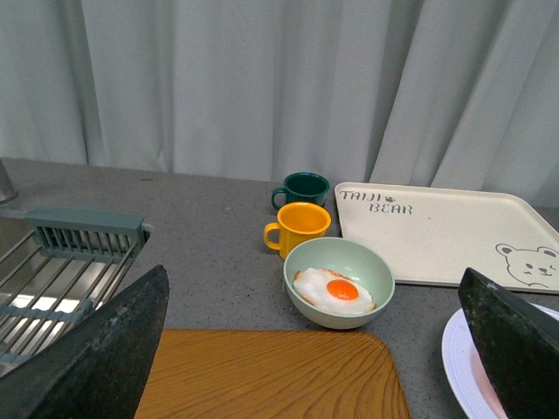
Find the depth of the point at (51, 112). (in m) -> 0.682 m
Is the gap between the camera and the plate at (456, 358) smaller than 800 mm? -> yes
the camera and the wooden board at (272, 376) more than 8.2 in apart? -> yes
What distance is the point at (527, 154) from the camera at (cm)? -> 64.5 cm
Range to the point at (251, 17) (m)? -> 0.551 m
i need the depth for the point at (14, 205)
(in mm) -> 624 mm
